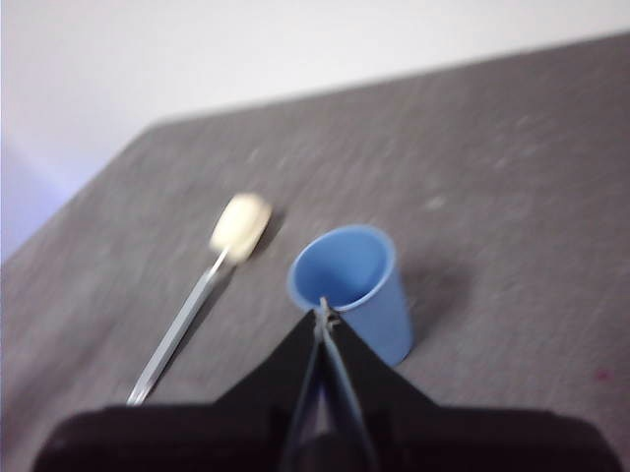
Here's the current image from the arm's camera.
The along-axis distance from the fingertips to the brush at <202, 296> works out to thirty-five centimetres.
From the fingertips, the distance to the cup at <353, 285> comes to twenty-seven centimetres.
